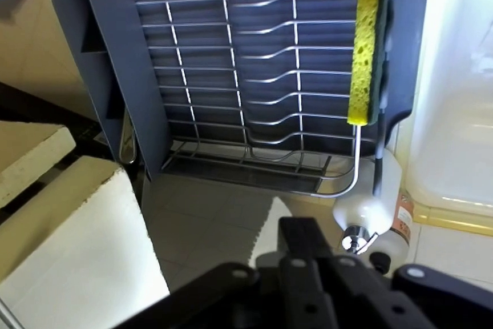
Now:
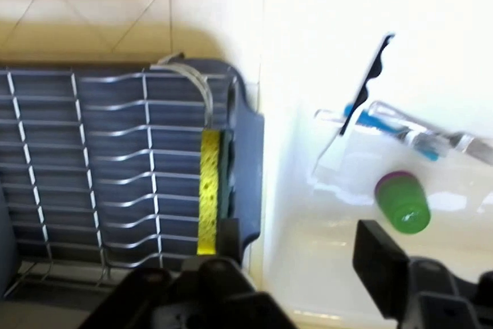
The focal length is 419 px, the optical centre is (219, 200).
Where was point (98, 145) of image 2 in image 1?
[242, 20]
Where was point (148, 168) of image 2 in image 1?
[292, 42]
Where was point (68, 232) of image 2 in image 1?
[212, 112]
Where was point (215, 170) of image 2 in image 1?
[372, 31]
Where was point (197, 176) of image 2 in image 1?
[345, 46]
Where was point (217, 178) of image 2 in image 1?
[374, 40]
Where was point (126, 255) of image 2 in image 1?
[267, 134]
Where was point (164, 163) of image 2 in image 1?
[309, 36]
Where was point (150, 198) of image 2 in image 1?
[293, 74]
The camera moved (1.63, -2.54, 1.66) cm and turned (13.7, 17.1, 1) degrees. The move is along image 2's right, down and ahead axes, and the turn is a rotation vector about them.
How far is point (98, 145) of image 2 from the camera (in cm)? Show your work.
Same point in image 1: (242, 20)
Lens distortion: small
Corrected for the turn = (242, 20) rotated by (-13.7, -17.1, -1) degrees = (115, 127)
Parallax in y = 127 - 145 = -18 px
Pixels from centre = 127 - 200 = -73 px
Depth = (focal length * move down - pixels from centre * move ahead) / parallax = (419 * (-2.54) - (-73) * 1.66) / (-18) = (-1064.26 - (-121.18)) / (-18) = -943.08 / (-18) = 52.4 cm
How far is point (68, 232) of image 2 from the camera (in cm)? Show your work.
Same point in image 1: (212, 112)
Lens distortion: small
Corrected for the turn = (212, 112) rotated by (-13.7, -17.1, -1) degrees = (83, 214)
Parallax in y = 214 - 232 = -18 px
Pixels from centre = 214 - 200 = 14 px
Depth = (focal length * move down - pixels from centre * move ahead) / parallax = (419 * (-2.54) - 14 * 1.66) / (-18) = (-1064.26 - 23.24) / (-18) = -1087.5 / (-18) = 60.4 cm
